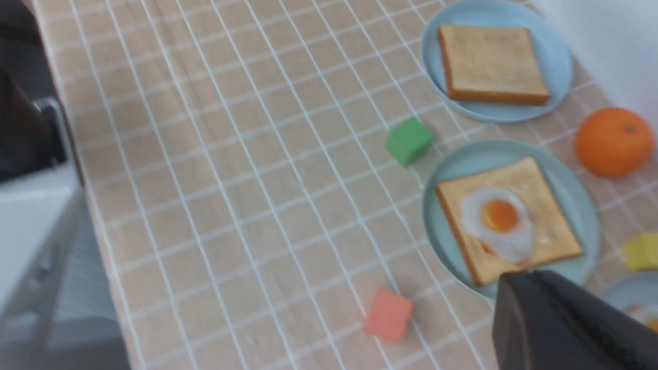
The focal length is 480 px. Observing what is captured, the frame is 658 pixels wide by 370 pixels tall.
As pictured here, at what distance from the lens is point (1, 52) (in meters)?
1.507

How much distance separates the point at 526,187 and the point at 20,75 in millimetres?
1538

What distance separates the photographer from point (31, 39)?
5.005 feet

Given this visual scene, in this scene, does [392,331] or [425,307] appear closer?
[392,331]

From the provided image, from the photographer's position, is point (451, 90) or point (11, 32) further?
point (11, 32)

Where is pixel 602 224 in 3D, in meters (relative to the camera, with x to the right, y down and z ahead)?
(0.299, 0.043, 0.518)

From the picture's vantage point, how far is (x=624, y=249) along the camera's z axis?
50.6 cm

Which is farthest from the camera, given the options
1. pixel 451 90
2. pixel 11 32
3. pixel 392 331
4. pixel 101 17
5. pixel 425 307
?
pixel 11 32

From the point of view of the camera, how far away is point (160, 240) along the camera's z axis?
47.9cm

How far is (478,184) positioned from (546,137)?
0.126 meters

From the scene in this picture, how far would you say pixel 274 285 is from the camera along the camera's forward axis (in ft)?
1.528

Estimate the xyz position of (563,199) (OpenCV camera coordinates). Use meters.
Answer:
(0.257, 0.016, 0.518)

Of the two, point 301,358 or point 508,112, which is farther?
point 508,112

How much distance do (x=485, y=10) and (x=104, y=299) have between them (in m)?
0.951

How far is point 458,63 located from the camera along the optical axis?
1.844 feet

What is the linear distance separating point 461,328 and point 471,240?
0.086 m

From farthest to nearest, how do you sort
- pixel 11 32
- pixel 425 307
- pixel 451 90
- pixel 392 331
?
pixel 11 32
pixel 451 90
pixel 425 307
pixel 392 331

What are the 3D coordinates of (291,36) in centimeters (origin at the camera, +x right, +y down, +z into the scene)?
(-4.6, -18.7, 60.4)

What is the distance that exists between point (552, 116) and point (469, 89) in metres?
0.119

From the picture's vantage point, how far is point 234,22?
23.96 inches

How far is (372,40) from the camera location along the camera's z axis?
1.999 ft

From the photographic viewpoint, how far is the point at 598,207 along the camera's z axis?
526mm

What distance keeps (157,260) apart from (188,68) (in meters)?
0.236
